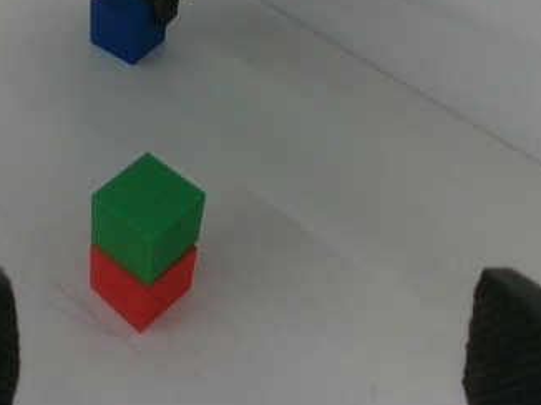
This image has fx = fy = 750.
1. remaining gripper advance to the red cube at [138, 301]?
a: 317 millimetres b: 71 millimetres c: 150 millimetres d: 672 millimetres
a
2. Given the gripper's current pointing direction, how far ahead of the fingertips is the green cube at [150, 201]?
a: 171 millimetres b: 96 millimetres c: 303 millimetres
c
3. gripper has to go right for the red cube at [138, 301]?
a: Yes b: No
b
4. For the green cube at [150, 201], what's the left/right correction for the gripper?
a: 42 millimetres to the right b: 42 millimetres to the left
b
